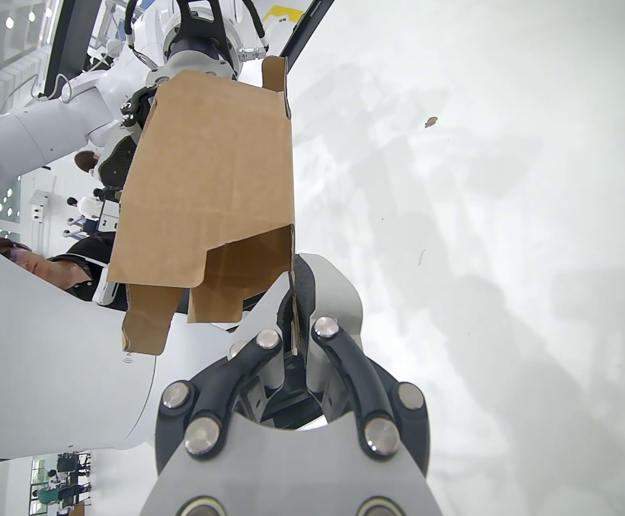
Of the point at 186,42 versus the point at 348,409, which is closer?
the point at 348,409

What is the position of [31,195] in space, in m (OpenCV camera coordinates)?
(-3.790, -0.846, 2.861)

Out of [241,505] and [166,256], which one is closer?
[241,505]

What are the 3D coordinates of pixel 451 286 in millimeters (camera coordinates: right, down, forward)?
(127, 28, 230)

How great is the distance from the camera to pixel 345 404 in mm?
69

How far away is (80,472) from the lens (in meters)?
2.595

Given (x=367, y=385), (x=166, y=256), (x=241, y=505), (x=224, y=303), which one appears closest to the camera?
(x=241, y=505)

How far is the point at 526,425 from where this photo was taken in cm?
17.1

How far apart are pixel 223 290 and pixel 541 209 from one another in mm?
255

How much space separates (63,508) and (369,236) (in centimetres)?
470.1

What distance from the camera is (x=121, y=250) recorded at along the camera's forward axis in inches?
3.83

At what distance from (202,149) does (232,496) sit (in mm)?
134

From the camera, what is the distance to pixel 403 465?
0.053 m

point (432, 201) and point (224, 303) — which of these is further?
point (432, 201)

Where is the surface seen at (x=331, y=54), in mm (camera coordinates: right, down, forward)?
(33, -379, 446)

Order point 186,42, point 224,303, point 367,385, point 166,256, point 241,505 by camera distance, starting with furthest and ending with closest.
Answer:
point 186,42 → point 224,303 → point 166,256 → point 367,385 → point 241,505

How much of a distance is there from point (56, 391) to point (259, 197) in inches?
13.82

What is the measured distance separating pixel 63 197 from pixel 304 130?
13.603 ft

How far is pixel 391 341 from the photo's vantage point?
257 mm

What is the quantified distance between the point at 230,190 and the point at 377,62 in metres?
0.381

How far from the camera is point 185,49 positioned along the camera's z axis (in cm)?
19.9

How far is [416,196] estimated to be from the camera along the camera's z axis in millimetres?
274

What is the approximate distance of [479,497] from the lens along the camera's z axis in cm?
17.7
